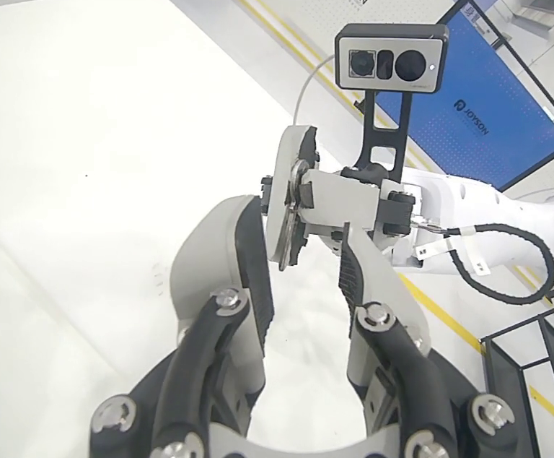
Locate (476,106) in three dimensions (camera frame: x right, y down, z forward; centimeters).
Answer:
(164.8, -101.7, 268.8)

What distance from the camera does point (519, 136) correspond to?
8.868 feet

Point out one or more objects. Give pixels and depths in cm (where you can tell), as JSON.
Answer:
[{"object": "silver key", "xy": [295, 183]}, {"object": "bench", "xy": [6, 140], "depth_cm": 30.7}]

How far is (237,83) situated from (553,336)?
215.0cm

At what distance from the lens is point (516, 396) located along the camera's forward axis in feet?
6.11

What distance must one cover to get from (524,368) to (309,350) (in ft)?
8.09

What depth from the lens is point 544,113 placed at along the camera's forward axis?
2.54 meters

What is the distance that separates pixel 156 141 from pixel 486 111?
10.066ft

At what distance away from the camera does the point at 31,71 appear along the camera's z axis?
35.9 cm

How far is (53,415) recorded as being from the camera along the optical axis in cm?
23.0

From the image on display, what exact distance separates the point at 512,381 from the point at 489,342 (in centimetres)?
25.8

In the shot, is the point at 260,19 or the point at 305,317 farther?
the point at 260,19

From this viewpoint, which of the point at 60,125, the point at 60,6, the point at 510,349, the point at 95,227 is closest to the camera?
the point at 95,227

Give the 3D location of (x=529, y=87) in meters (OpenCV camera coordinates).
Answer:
(1.974, -1.114, 2.477)

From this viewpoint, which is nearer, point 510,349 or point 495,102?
point 510,349

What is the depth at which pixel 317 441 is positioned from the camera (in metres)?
0.34

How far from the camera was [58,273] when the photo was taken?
0.28 meters

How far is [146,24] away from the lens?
1.733 ft
